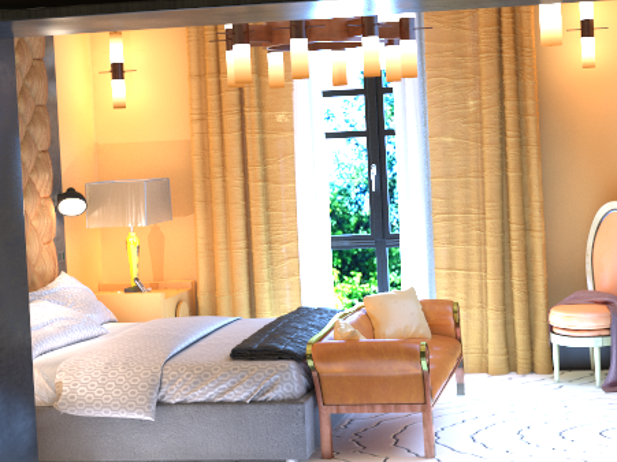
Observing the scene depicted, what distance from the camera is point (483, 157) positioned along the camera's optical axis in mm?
8103

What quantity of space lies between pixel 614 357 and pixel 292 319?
2057 mm

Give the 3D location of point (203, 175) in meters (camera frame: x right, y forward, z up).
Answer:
(-0.73, 8.53, 0.39)

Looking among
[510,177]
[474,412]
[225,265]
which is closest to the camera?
[474,412]

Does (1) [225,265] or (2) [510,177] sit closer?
(2) [510,177]

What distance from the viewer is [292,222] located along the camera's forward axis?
844 centimetres

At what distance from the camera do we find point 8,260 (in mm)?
4911

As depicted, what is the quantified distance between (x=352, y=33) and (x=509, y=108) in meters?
2.07

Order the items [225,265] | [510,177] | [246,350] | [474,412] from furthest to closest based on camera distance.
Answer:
[225,265] → [510,177] → [474,412] → [246,350]

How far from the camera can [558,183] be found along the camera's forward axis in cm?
813

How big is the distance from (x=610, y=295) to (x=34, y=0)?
14.6 feet

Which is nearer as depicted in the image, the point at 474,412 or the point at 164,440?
the point at 164,440

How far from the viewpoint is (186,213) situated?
28.7 ft

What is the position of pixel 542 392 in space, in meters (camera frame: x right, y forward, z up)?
(1.45, 7.47, -1.01)

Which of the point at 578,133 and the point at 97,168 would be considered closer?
the point at 578,133

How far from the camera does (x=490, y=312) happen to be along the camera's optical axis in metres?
8.09

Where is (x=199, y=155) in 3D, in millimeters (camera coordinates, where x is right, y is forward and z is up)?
(-755, 8505, 530)

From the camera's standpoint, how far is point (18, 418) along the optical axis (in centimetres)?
496

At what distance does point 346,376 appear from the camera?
6.20 m

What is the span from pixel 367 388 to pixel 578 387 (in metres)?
1.97

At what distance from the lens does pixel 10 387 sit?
4897mm

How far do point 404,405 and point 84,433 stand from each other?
1.65 m

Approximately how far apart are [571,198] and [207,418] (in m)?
3.19
